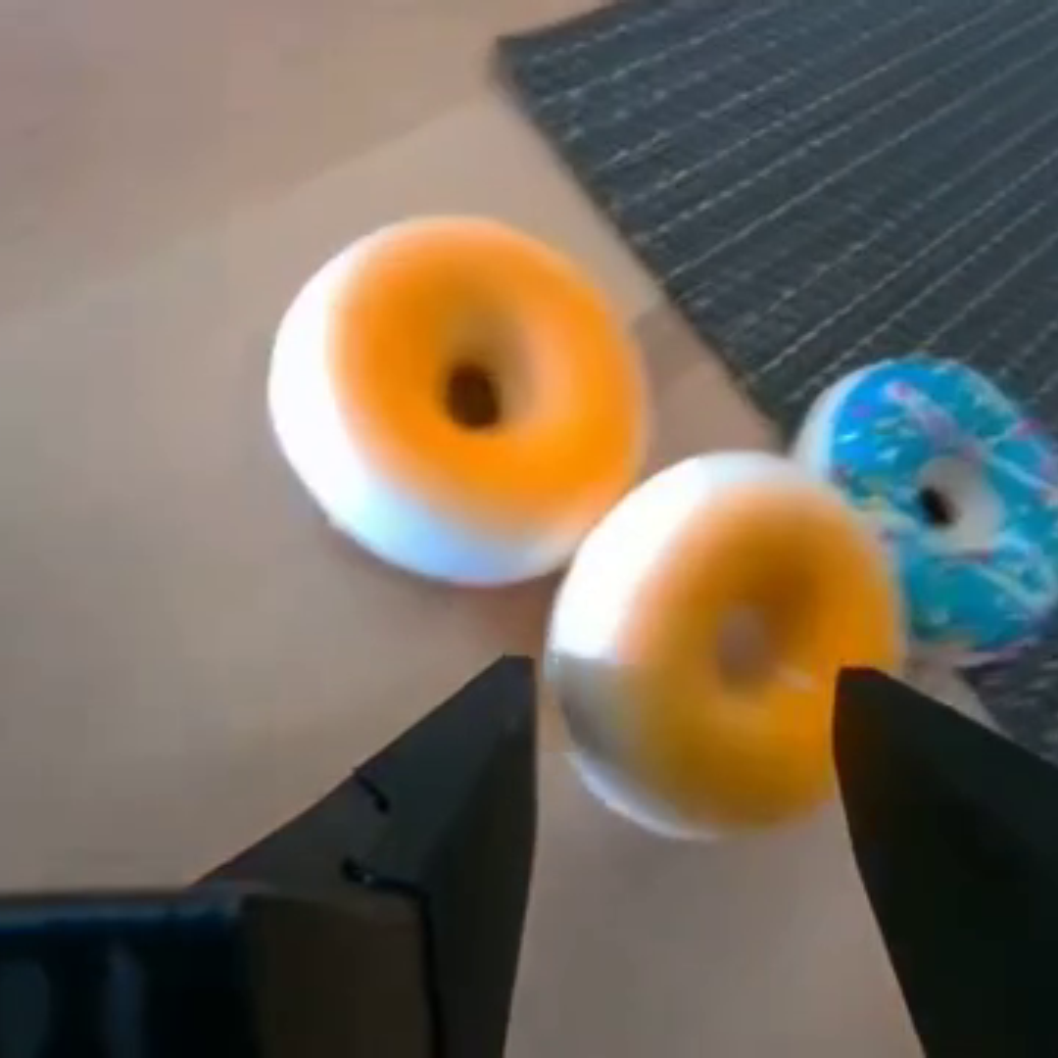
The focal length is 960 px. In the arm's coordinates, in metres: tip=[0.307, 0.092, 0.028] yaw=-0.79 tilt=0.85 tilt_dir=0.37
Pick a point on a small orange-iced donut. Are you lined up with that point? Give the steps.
Small orange-iced donut: pixel (727, 671)
Spot straight below the gripper: (701, 704)
Error right in the image: about 0.004 m
Error up in the image: about 0.004 m
Image right, in the arm's axes = (cos(yaw), sin(yaw)) = (cos(-0.79), sin(-0.79)) = (0.704, -0.710)
Image up, in the arm's axes = (-sin(yaw), cos(yaw)) = (0.710, 0.704)
Move = error right * image right + error up * image up = 0.004 * (0.704, -0.710) + 0.004 * (0.710, 0.704) = (0.006, 0.000) m
New position = tip + move = (0.307, 0.092) + (0.006, 0.000) = (0.313, 0.092) m
Distance to move = sqrt(0.006^2 + 0.000^2) = 0.006 m
Lined up (within 0.02 m)? 0.006 < 0.02, so yes
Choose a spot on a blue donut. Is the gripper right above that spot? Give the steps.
Blue donut: pixel (936, 530)
Spot straight below the gripper: (701, 704)
Error right in the image: about 0.054 m
Error up in the image: about 0.037 m
Image right, in the arm's axes = (cos(yaw), sin(yaw)) = (cos(-0.79), sin(-0.79)) = (0.704, -0.710)
Image up, in the arm's axes = (-sin(yaw), cos(yaw)) = (0.710, 0.704)
Move = error right * image right + error up * image up = 0.054 * (0.704, -0.710) + 0.037 * (0.710, 0.704) = (0.064, -0.012) m
New position = tip + move = (0.307, 0.092) + (0.064, -0.012) = (0.371, 0.080) m
Distance to move = sqrt(0.064^2 + (-0.012)^2) = 0.065 m
Lined up (within 0.02 m)? 0.065 >= 0.02, so no
